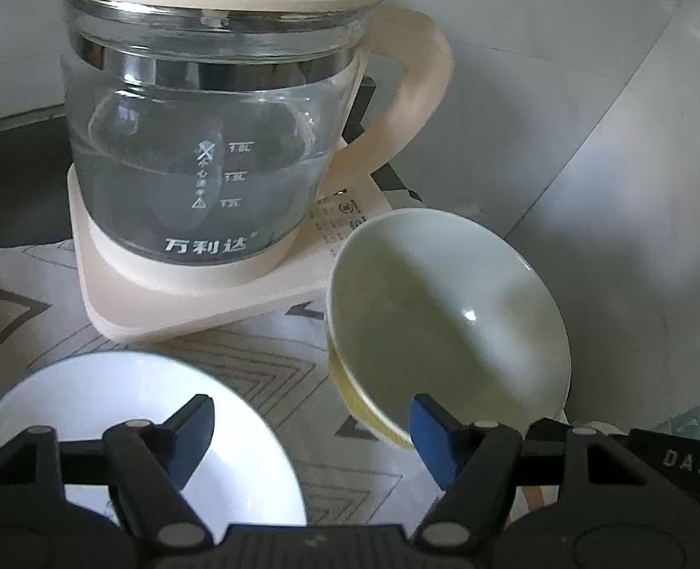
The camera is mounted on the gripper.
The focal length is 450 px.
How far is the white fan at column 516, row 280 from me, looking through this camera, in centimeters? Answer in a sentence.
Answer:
I can't see the white fan here.
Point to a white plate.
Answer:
column 107, row 388
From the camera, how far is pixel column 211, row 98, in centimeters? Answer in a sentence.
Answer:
It's 14.7 centimeters away.
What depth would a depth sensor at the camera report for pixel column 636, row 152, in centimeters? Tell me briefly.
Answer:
Around 65.1 centimeters.
